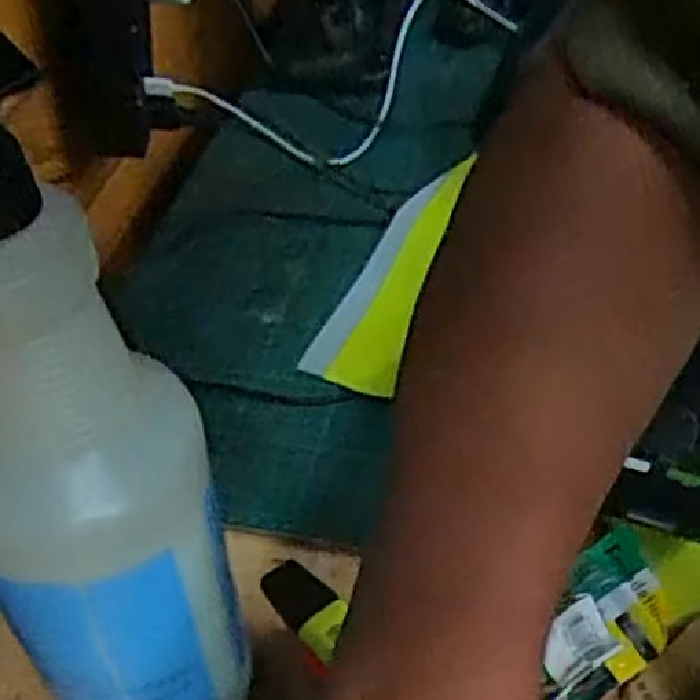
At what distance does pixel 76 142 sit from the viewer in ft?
2.028

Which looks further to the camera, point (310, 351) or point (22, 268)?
point (310, 351)

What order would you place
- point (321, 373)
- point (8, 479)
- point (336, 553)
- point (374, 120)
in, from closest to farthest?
1. point (8, 479)
2. point (336, 553)
3. point (321, 373)
4. point (374, 120)

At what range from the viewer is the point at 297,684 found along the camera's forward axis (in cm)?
38.8

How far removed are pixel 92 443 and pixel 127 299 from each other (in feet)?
1.146

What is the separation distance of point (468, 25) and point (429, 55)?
0.047 meters

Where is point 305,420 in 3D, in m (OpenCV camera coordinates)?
(-0.024, 0.041, 0.516)

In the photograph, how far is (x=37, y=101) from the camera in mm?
579

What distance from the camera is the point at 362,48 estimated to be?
824mm

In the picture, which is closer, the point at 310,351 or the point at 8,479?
the point at 8,479

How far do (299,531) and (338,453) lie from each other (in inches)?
2.02

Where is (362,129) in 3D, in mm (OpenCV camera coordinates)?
(10, -159, 739)

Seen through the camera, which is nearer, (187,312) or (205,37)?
(187,312)

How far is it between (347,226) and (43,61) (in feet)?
0.674

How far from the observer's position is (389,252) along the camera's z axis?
625mm

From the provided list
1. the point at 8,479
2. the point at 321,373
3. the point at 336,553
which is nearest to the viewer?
the point at 8,479

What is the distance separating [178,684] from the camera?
1.092 feet

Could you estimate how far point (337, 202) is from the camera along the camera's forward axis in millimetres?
666

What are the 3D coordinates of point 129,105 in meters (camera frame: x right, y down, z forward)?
(-0.137, -0.148, 0.624)

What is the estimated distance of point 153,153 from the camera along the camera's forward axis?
0.651 m

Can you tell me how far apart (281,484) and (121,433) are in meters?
0.220

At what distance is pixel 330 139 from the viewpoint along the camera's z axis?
718mm

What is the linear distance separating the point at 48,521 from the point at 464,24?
698 mm
